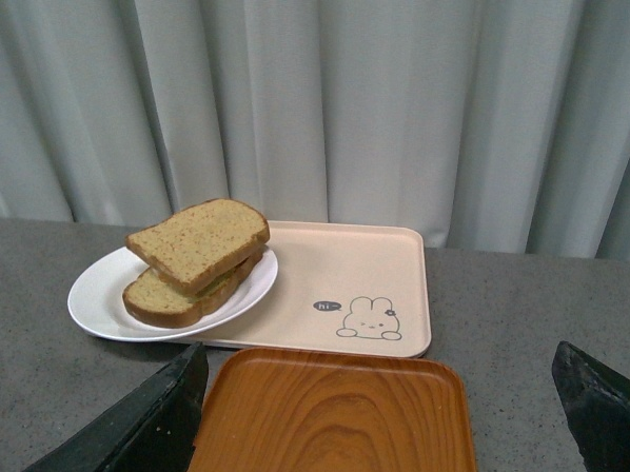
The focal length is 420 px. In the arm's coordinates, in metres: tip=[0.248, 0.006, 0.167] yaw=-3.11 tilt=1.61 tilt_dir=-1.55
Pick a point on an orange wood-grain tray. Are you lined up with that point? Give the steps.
Orange wood-grain tray: pixel (302, 427)
Where the gripper would land if lowered straight down: below the image
Error right in the image ≈ -0.044 m
Error up in the image ≈ 0.168 m
Image right, in the arm's axes = (cos(yaw), sin(yaw)) = (cos(-3.11), sin(-3.11)) = (-1.000, -0.032)
Image up, in the arm's axes = (-sin(yaw), cos(yaw)) = (0.032, -1.000)
Move = error right * image right + error up * image up = -0.044 * (-1.000, -0.032) + 0.168 * (0.032, -1.000) = (0.049, -0.167) m
Target = tip + move = (0.248, 0.006) + (0.049, -0.167) = (0.297, -0.161) m
Distance to move = sqrt(0.049^2 + (-0.167)^2) = 0.174 m
Lined up (within 0.02 m)? 0.174 >= 0.02, so no
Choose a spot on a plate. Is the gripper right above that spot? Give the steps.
Plate: pixel (97, 310)
Where the gripper would land if lowered straight down: below the image
Error right in the image ≈ -0.268 m
Error up in the image ≈ 0.287 m
Image right, in the arm's axes = (cos(yaw), sin(yaw)) = (cos(-3.11), sin(-3.11)) = (-1.000, -0.032)
Image up, in the arm's axes = (-sin(yaw), cos(yaw)) = (0.032, -1.000)
Move = error right * image right + error up * image up = -0.268 * (-1.000, -0.032) + 0.287 * (0.032, -1.000) = (0.277, -0.278) m
Target = tip + move = (0.248, 0.006) + (0.277, -0.278) = (0.525, -0.272) m
Distance to move = sqrt(0.277^2 + (-0.278)^2) = 0.392 m
Lined up (within 0.02 m)? 0.392 >= 0.02, so no
